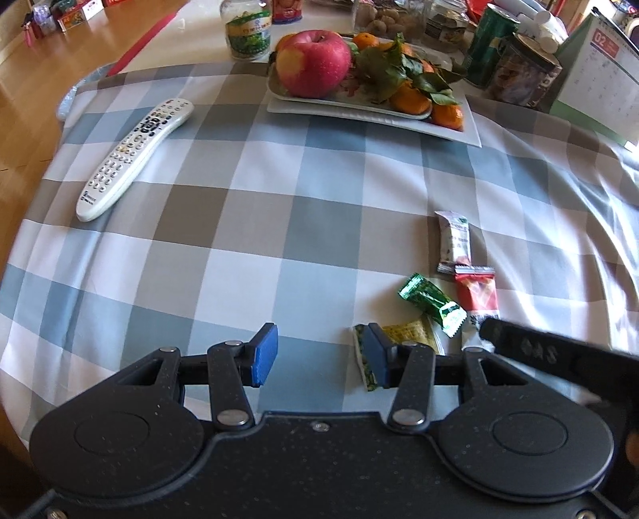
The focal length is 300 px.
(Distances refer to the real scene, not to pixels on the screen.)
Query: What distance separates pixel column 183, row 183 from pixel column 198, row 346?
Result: About 16.2 cm
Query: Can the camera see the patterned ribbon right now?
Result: No
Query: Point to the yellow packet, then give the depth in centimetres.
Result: column 407, row 333, 21.0 cm
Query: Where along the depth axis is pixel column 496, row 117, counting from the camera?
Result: About 33.8 cm
